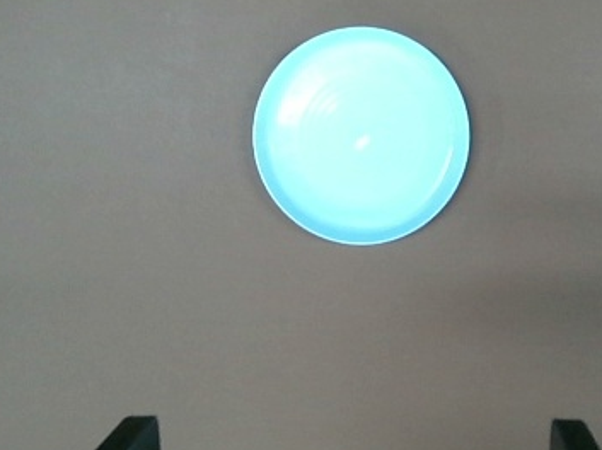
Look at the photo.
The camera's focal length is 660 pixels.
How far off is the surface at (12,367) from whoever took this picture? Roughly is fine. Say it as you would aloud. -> twenty-six inches
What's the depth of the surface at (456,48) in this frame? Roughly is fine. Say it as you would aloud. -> twenty-two inches
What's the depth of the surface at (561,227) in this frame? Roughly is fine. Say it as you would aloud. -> twenty-two inches
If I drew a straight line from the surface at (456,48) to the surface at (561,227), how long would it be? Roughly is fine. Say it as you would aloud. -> seven inches
